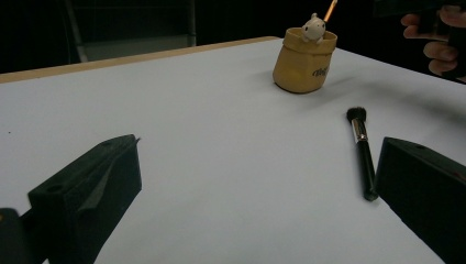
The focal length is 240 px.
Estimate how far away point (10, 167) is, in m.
0.20
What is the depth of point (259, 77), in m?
0.40
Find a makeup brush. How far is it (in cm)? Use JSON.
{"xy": [356, 114], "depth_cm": 28.9}
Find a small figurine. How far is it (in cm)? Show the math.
Location: (312, 30)
Endpoints: (306, 24), (322, 37)
Apparent size = sqrt((322 - 306)**2 + (37 - 24)**2) = 21 px
Real size ~ 2.7 cm
Depth = focal length * real size / apparent size = 240 * 2.7 / 21 = 30.9 cm
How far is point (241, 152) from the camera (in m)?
0.24
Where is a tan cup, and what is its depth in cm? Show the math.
Location: (303, 61)
Endpoints: (280, 52), (327, 67)
Apparent size = sqrt((327 - 280)**2 + (67 - 52)**2) = 49 px
Real size ~ 7.1 cm
Depth = focal length * real size / apparent size = 240 * 7.1 / 49 = 34.8 cm
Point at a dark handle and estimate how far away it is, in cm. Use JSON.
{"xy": [366, 165], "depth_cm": 21.8}
